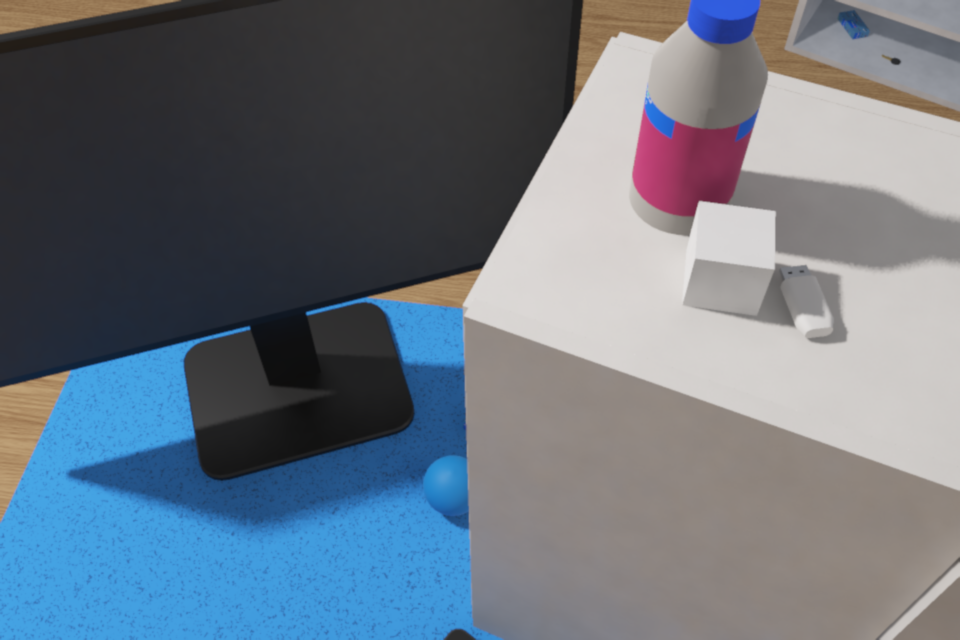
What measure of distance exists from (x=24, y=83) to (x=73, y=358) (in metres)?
0.304

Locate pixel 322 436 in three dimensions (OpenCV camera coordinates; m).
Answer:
(-0.158, 0.117, 0.978)

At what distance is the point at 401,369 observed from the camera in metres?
1.025

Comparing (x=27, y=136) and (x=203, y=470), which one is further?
(x=203, y=470)

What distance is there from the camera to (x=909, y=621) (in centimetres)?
52.9

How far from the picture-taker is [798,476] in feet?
1.568

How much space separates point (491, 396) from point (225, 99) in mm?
318

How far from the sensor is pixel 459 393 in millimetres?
1019

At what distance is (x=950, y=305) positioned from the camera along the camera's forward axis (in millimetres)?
494

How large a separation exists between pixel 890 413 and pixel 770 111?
20.8cm

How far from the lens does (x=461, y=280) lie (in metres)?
1.929

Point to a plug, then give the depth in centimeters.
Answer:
[806,301], 48.4 centimeters

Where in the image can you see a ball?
[447, 485]

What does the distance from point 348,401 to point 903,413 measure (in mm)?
640

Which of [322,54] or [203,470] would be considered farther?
[203,470]

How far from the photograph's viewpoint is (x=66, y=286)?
798 millimetres

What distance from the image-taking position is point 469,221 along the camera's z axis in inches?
34.96

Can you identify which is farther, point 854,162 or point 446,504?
point 446,504

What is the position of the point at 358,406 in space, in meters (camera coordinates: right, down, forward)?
(-0.124, 0.089, 0.998)
